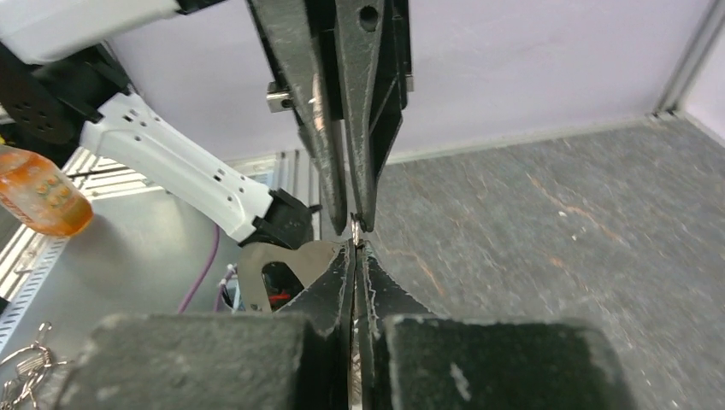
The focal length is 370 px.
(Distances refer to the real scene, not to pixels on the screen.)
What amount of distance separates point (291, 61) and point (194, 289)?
458 mm

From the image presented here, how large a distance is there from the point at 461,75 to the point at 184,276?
58.7cm

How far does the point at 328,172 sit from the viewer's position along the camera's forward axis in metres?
0.143

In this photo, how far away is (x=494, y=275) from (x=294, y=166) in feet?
1.390

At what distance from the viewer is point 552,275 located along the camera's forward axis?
0.501 metres

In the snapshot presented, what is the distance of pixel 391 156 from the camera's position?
717 millimetres

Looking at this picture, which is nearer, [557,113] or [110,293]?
[110,293]

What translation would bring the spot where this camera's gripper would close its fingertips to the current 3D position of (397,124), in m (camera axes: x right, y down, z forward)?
(0.020, -0.059, 0.041)

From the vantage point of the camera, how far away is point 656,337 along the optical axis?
42.9cm

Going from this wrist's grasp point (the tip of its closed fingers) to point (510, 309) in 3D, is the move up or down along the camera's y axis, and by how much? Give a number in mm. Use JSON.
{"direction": "down", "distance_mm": 117}

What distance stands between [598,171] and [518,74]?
0.224 meters

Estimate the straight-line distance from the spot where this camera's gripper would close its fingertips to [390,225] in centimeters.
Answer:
45.3

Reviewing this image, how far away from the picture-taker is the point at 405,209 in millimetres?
619

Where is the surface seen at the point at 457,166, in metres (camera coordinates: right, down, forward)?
(0.178, -0.074, 0.676)

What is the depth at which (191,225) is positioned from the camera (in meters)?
0.653

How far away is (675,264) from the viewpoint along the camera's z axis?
1.607 ft

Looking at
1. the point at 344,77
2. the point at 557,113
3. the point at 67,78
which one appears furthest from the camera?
the point at 557,113

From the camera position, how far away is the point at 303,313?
78 mm

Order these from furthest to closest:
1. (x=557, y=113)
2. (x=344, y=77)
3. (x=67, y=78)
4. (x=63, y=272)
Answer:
(x=557, y=113), (x=63, y=272), (x=67, y=78), (x=344, y=77)

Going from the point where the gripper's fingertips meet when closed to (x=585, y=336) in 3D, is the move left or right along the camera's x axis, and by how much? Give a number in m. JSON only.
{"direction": "right", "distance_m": 0.022}

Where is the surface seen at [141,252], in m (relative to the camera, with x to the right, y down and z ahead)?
(-0.372, 0.078, 0.623)

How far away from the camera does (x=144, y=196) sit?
725 millimetres

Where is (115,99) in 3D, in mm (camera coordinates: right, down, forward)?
(-245, -107, 367)

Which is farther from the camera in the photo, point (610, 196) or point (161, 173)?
point (610, 196)

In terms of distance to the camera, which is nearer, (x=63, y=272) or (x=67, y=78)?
(x=67, y=78)

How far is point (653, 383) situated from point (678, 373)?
3.1cm

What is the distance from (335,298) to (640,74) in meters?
0.867
